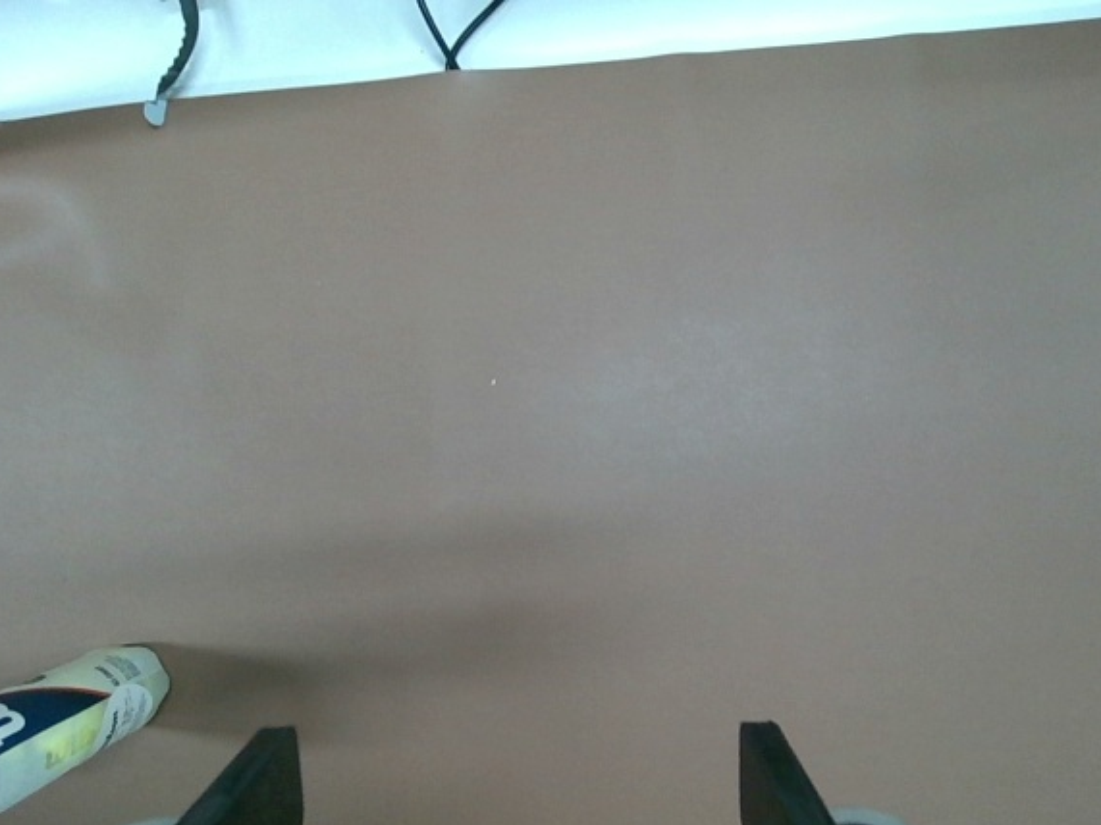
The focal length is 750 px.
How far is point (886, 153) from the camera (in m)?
0.62
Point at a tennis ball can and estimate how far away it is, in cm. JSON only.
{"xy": [47, 727], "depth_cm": 49.7}
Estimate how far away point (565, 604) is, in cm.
63.5
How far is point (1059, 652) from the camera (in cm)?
62.2
